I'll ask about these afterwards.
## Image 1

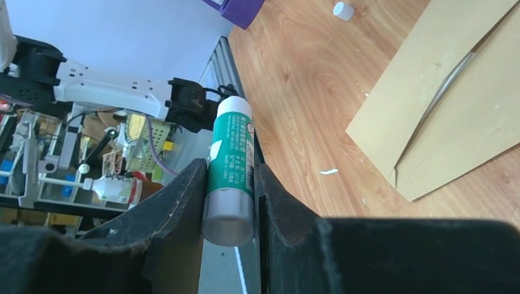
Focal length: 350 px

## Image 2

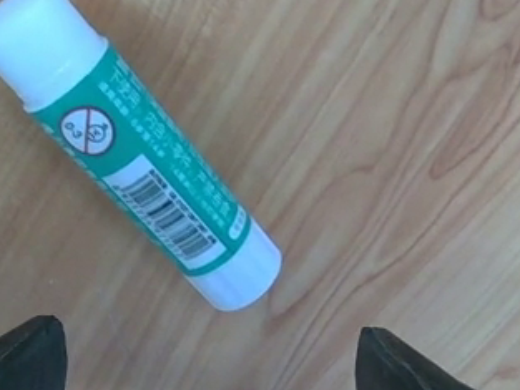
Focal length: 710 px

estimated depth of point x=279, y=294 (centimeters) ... 17.8
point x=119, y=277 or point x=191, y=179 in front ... point x=191, y=179
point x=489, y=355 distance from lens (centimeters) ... 20.7
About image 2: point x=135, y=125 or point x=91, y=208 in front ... point x=135, y=125
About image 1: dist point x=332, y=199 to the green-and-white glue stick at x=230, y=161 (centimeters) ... 31.8
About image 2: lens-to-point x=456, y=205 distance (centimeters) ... 17.8
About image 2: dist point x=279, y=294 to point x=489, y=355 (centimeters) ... 7.2
